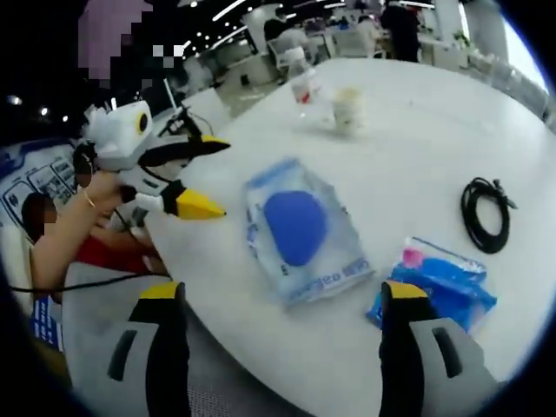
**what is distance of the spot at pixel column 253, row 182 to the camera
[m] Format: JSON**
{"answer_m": 0.287}

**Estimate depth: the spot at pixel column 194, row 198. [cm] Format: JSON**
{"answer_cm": 15.3}

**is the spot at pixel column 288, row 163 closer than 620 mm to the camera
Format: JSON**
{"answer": true}

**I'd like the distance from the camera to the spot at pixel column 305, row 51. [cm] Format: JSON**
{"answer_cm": 208.7}

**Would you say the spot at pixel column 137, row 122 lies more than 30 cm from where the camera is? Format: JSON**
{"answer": false}

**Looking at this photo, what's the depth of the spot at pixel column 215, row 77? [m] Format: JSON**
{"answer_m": 3.961}

